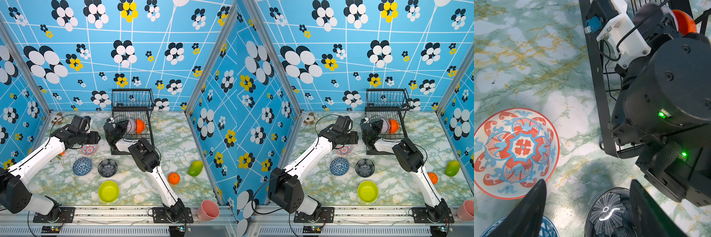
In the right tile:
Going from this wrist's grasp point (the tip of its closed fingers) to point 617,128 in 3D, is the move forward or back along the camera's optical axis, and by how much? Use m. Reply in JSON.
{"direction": "forward", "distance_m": 0.064}

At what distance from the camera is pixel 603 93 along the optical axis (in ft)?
0.789

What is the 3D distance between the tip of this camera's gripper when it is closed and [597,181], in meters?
0.210

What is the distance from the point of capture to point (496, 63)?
0.784 feet

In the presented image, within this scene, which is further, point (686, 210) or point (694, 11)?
point (694, 11)

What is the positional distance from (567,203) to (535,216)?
0.688 feet

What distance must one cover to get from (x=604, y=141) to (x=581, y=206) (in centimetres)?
13.4

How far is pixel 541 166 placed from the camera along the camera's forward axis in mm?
231

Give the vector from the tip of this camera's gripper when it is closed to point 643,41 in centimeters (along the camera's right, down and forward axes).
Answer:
(7.1, -14.0, 7.4)

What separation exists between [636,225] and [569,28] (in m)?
0.341

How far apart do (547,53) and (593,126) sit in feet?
0.584

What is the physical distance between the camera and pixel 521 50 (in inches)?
10.05

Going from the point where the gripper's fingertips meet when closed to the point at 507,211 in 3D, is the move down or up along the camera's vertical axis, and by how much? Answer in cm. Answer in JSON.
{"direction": "down", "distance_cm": 10.6}

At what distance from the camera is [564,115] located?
27.8cm

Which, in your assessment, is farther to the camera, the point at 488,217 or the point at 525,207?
the point at 488,217

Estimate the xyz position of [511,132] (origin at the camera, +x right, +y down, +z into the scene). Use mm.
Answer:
(-146, 22, 232)

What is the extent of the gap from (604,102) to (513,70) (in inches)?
7.44

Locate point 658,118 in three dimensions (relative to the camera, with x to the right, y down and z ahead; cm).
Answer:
(4.8, 0.0, 10.0)

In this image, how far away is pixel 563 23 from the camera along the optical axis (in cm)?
29.2

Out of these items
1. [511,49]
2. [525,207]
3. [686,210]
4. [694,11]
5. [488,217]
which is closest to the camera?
[525,207]

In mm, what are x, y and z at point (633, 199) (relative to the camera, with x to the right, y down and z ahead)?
(27, 50, 93)

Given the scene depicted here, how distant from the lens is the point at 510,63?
0.248 metres

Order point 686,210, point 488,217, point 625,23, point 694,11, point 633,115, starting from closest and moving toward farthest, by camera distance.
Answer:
point 633,115 → point 625,23 → point 488,217 → point 686,210 → point 694,11

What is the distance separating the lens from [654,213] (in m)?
0.069

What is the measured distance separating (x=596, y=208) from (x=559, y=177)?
0.090 metres

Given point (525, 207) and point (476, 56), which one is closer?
point (525, 207)

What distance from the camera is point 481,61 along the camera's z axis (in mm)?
231
